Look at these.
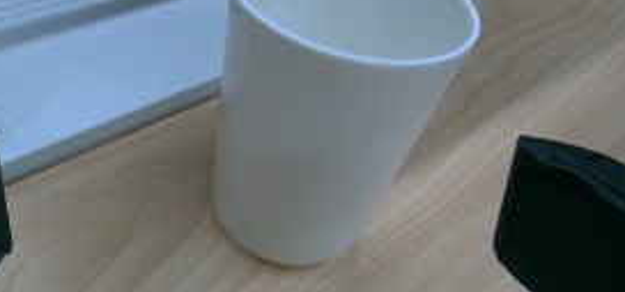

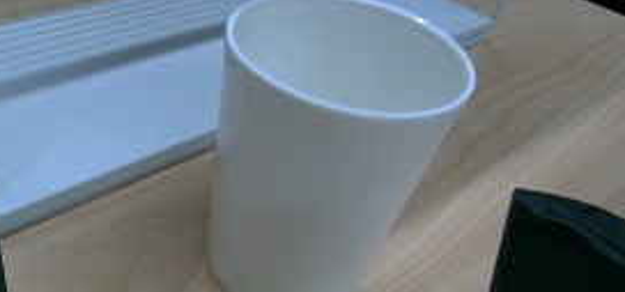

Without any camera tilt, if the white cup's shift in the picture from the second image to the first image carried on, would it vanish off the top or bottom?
top

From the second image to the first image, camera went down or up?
down

